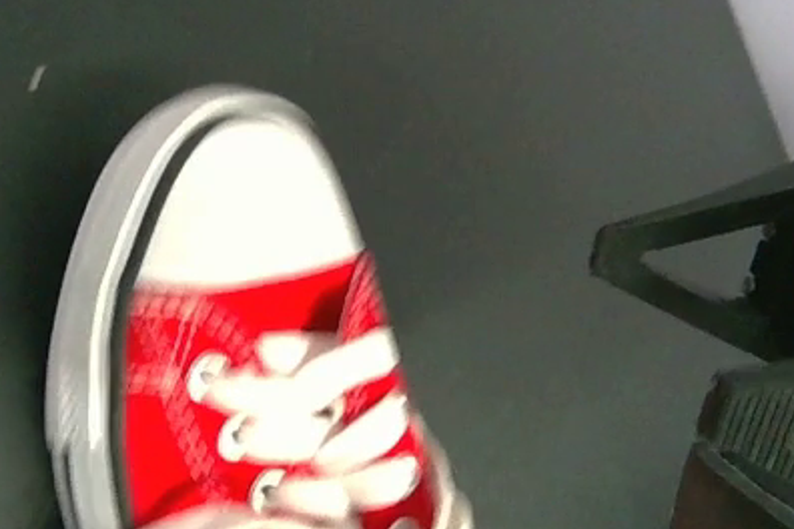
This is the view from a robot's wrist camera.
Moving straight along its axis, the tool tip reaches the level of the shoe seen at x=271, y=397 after 8 cm.
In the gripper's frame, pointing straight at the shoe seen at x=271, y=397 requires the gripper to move down.
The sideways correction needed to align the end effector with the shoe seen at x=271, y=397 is 1 cm left.
